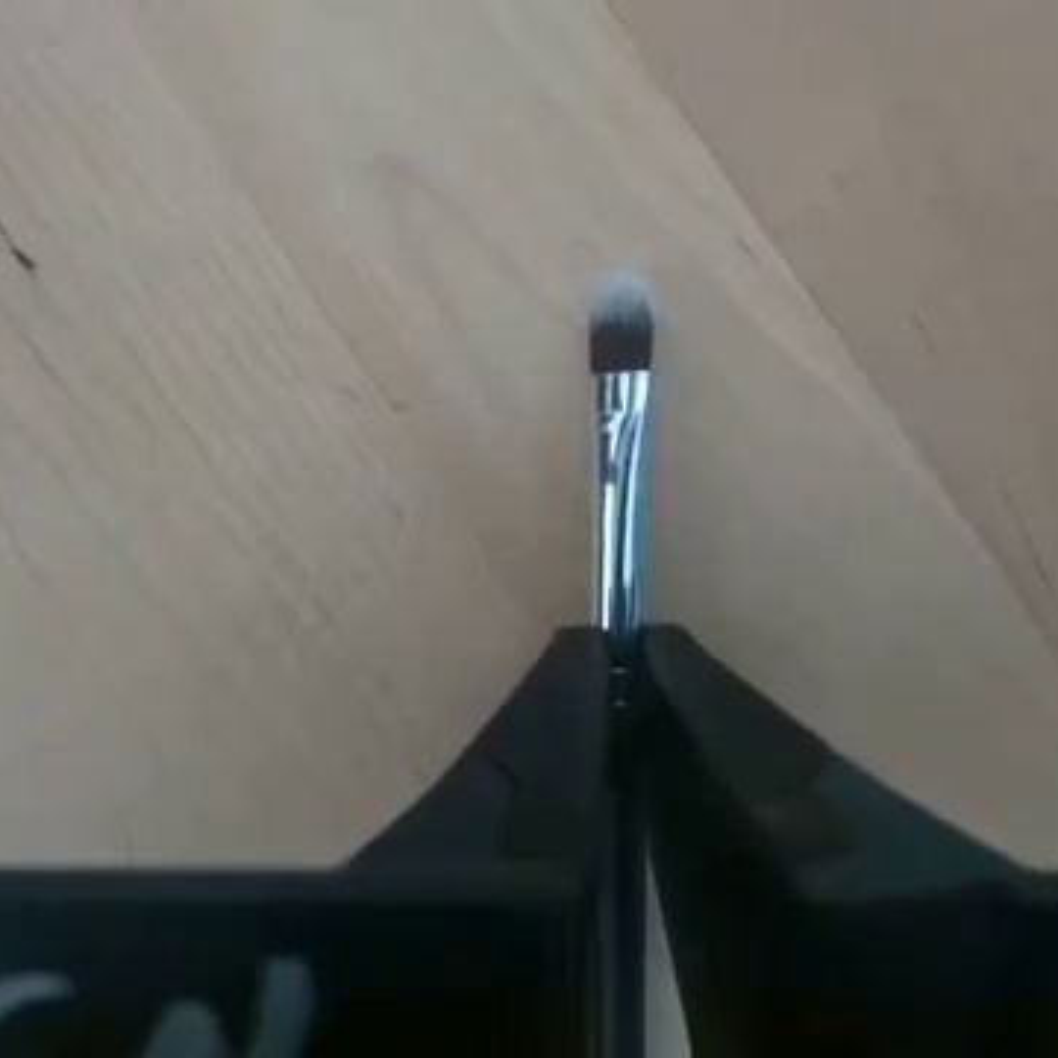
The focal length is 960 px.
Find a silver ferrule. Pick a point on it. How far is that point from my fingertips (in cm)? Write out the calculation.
Where the fingertips would meet: at (625, 694), depth: about 10.9 cm
Silver ferrule: at (627, 383), depth: about 9.4 cm
Forward = object depth - fingertip depth = 9.4 - 10.9 = -1.5 cm
Right of the fingertips: about -0.1 cm
Down from the fingertips: about -3.3 cm
Distance = sqrt(forward^2 + right^2 + down^2) = sqrt((-1.5)^2 + (-0.1)^2 + (-3.3)^2) = 3.6 cm
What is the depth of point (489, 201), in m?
0.094
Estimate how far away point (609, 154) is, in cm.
9.3
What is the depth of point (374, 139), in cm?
9.4
